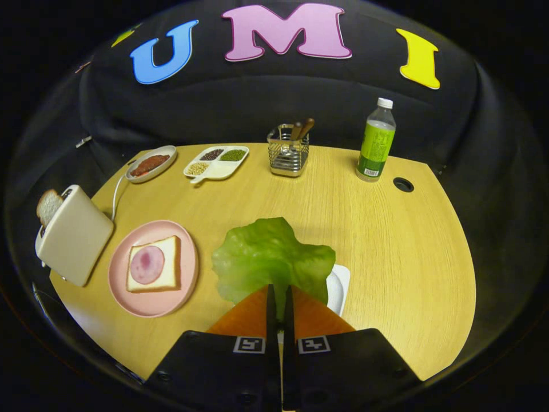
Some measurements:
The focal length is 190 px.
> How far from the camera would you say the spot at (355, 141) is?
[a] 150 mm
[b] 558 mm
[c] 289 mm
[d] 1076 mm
[b]
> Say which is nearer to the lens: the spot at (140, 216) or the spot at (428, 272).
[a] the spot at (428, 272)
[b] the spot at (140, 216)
[a]
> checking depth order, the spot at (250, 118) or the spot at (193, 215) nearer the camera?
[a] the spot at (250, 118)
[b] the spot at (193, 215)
[b]
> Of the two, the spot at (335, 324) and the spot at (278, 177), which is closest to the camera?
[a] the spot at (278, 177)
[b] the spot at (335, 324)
[b]
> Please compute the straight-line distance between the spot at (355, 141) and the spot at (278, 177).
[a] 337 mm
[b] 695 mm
[a]
